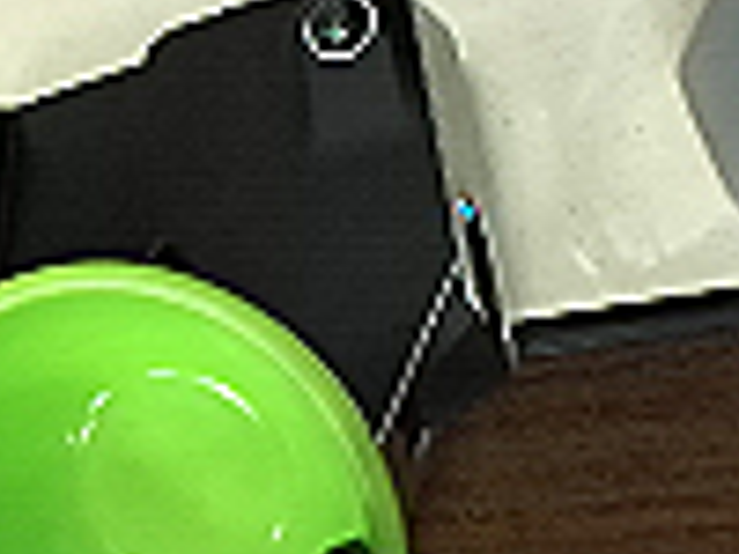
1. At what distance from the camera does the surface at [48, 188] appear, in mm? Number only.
594
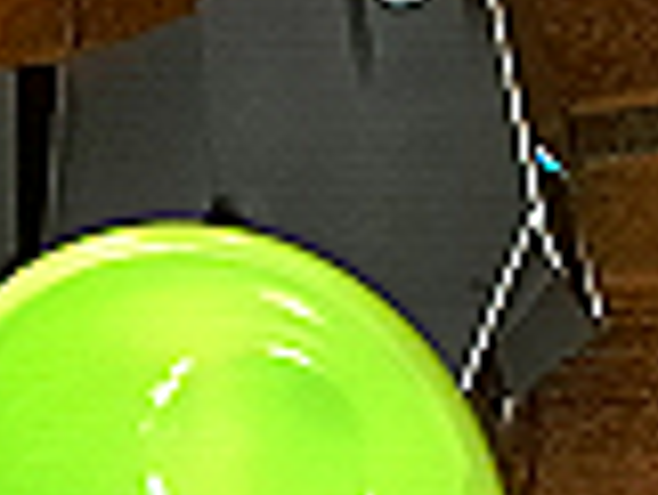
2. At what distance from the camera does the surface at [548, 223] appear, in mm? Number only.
439
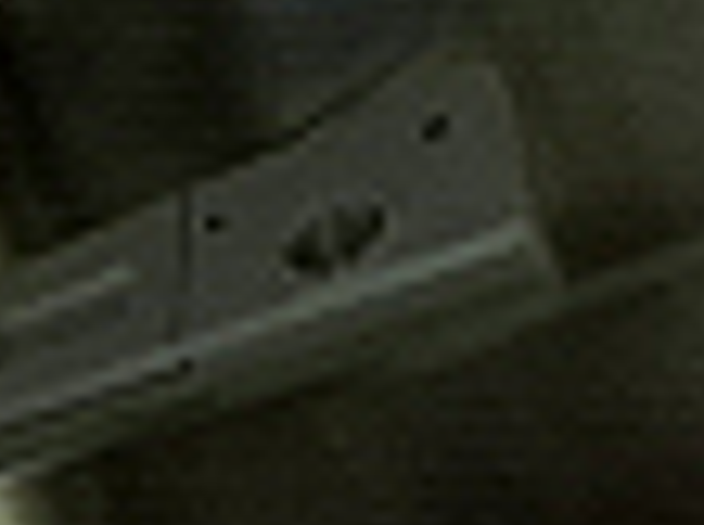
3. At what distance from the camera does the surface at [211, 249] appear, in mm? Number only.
369
